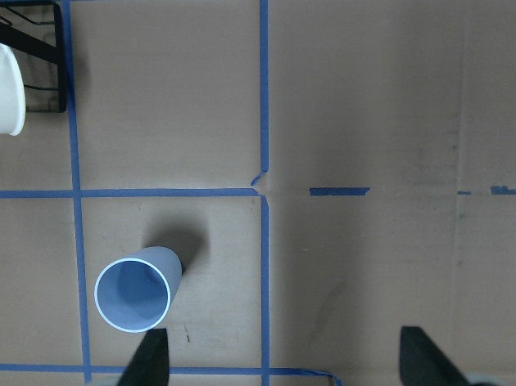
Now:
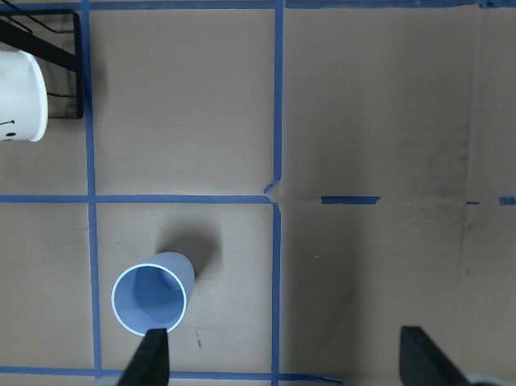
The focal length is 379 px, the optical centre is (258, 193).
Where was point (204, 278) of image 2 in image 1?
[192, 272]
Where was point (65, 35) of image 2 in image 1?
[46, 27]
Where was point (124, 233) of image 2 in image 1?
[110, 228]
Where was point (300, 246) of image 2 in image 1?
[288, 239]
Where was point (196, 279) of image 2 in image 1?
[184, 273]
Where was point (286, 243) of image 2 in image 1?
[274, 236]
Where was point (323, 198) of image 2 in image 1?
[311, 190]
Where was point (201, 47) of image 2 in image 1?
[184, 37]
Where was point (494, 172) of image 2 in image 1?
[485, 161]
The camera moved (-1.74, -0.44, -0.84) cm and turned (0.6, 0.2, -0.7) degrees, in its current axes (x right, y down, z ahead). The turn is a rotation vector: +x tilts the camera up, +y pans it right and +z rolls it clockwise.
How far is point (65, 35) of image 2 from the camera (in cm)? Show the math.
Match in image 1: (46, 27)
Lens distortion: small
Corrected for the turn = (46, 27) rotated by (-0.6, -0.2, 0.7) degrees = (47, 29)
Disparity in x = 47 − 65 = -18 px
Pixels from centre = 47 − 258 = -211 px
Depth = (focal length × move right − pixels from centre × move ahead) ÷ disparity = (379 × (-1.74) − (-211) × (-0.84)) ÷ (-18) = (-659.46 − 177.24) ÷ (-18) = -836.7 ÷ (-18) = 46.5 cm
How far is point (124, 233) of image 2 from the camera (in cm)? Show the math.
Match in image 1: (110, 228)
Lens distortion: small
Corrected for the turn = (110, 228) rotated by (-0.6, -0.2, 0.7) degrees = (108, 230)
Disparity in x = 108 − 124 = -16 px
Pixels from centre = 108 − 258 = -150 px
Depth = (focal length × move right − pixels from centre × move ahead) ÷ disparity = (379 × (-1.74) − (-150) × (-0.84)) ÷ (-16) = (-659.46 − 126) ÷ (-16) = -785.46 ÷ (-16) = 49.1 cm
